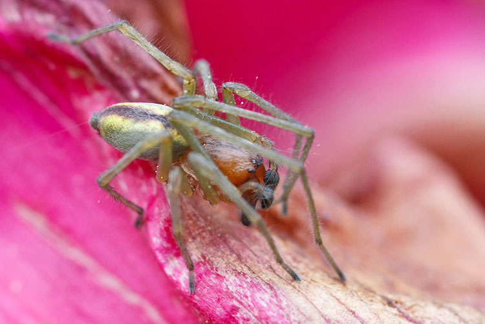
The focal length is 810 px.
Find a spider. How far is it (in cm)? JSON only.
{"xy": [203, 148], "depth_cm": 3.3}
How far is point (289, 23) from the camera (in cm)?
4.6
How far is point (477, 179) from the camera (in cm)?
4.4
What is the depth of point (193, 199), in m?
0.032
